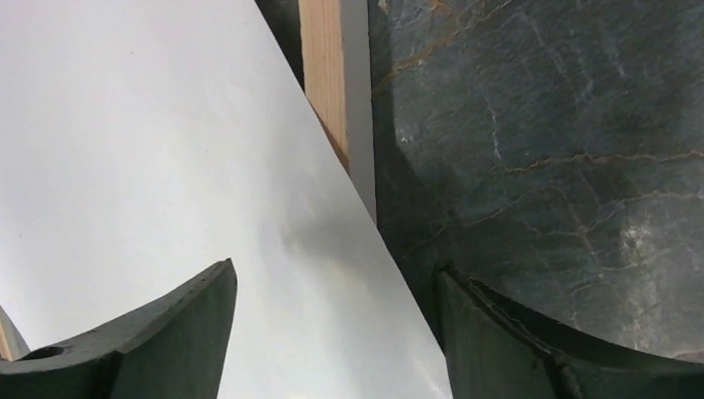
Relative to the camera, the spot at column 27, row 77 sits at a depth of 23 centimetres.
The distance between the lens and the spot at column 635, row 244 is 13 centimetres.
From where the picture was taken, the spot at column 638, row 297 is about 14 centimetres away.
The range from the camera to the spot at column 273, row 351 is 20 centimetres.
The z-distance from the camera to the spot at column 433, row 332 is 17 centimetres.
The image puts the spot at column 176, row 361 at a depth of 9 centimetres.
